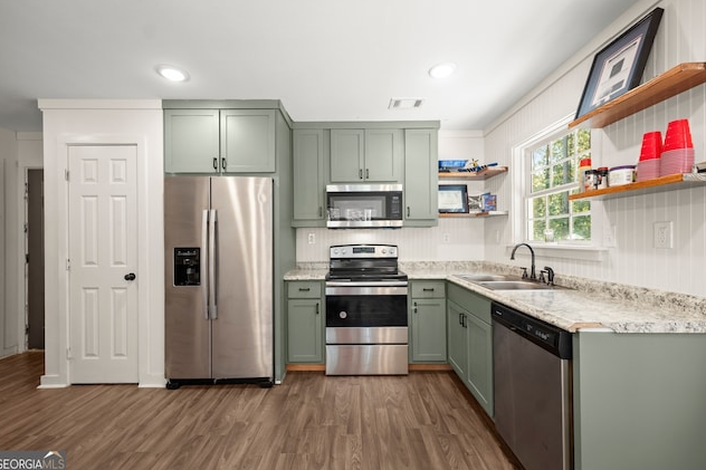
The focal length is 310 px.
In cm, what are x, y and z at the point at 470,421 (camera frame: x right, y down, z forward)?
(82, 130, 215)

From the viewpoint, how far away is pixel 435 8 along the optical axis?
164 cm

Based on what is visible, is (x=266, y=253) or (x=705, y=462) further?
(x=266, y=253)

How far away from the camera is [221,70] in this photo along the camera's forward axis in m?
2.26

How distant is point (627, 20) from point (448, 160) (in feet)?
5.96

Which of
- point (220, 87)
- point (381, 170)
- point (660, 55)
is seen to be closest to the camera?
point (660, 55)

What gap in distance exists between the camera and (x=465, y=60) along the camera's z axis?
213cm

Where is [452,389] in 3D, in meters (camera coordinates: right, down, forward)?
(0.85, 1.31, 2.62)

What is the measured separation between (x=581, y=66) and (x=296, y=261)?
2.95m

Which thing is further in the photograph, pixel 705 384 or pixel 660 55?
pixel 660 55

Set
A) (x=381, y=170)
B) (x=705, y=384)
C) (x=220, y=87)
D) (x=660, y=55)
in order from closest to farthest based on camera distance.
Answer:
(x=705, y=384) < (x=660, y=55) < (x=220, y=87) < (x=381, y=170)

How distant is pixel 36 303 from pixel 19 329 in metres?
0.33

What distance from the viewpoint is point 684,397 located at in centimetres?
124

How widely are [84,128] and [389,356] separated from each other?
11.2 ft

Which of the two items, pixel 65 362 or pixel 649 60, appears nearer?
pixel 649 60

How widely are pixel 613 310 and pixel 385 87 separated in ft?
6.91

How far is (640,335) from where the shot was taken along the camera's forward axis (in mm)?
1253

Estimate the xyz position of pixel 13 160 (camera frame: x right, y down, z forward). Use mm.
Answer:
(-3844, -848, 3492)

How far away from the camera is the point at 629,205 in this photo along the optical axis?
172cm

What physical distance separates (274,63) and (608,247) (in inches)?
96.8

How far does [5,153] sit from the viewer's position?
11.2ft

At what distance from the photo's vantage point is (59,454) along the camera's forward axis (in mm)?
1843

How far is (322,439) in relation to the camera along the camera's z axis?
1965mm
